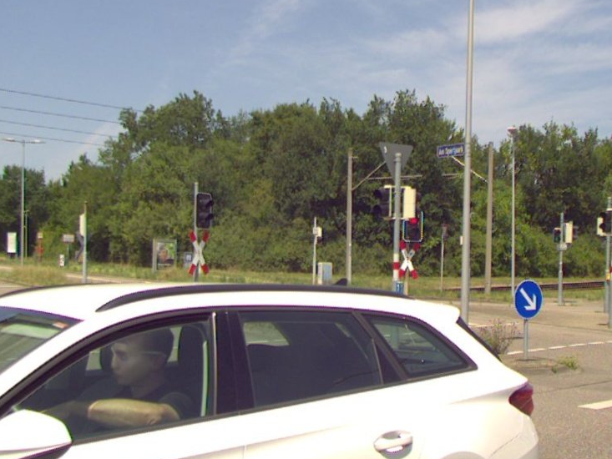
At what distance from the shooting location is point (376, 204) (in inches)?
620

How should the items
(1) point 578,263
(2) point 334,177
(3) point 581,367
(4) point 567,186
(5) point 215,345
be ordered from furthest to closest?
(4) point 567,186 > (1) point 578,263 > (2) point 334,177 > (3) point 581,367 > (5) point 215,345

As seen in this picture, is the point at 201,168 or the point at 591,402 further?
the point at 201,168

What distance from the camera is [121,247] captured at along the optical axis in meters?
75.1

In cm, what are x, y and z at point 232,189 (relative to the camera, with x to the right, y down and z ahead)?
(-591, -310, 6633)

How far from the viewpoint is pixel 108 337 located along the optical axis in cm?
273

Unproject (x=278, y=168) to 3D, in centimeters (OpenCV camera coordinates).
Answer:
(-211, -439, 6307)

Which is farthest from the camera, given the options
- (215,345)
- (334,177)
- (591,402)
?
(334,177)

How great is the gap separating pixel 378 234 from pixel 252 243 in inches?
354

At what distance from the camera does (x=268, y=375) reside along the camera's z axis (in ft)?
15.1

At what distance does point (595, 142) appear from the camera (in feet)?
256

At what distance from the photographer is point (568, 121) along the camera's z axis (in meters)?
76.9

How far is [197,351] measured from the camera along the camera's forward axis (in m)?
3.26

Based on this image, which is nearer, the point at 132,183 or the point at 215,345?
the point at 215,345

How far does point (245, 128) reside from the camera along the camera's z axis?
74.6 meters

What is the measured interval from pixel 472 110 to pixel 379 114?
50.5 m

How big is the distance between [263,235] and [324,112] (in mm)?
11311

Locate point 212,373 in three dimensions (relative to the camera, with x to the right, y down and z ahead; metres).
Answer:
(-0.53, 0.77, 4.57)

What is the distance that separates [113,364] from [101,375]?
0.23 meters

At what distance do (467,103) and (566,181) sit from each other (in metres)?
63.4

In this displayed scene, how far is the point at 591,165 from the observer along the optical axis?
7514 cm

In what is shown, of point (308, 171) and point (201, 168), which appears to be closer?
point (308, 171)

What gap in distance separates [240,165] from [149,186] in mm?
8624
